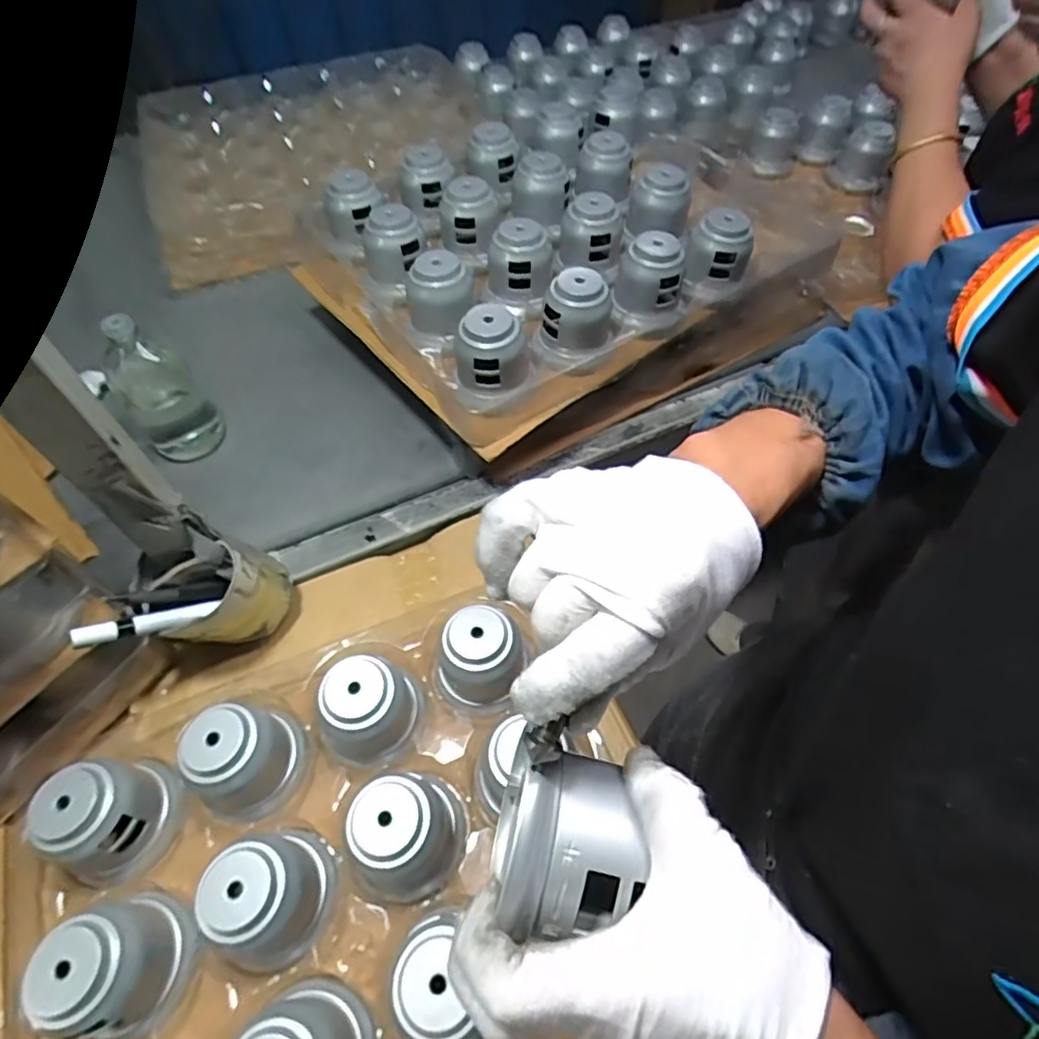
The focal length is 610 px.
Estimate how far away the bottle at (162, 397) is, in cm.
67.7
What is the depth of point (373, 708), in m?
0.479
